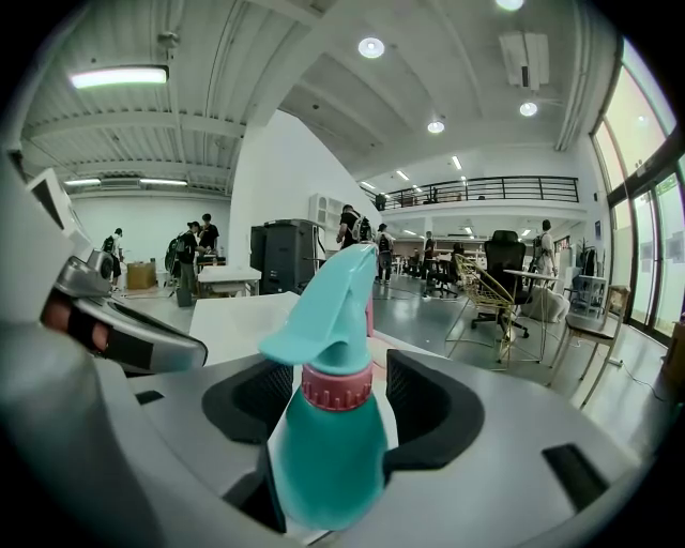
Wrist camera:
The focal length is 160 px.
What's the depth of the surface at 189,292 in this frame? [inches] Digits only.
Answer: 88
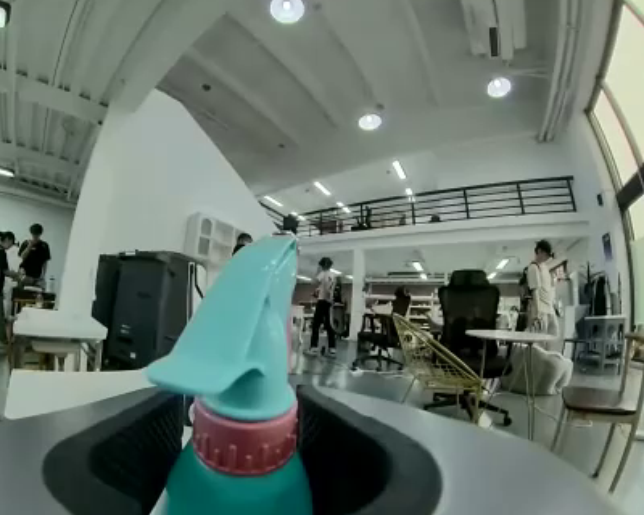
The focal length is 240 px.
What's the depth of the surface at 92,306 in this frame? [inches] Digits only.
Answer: 49
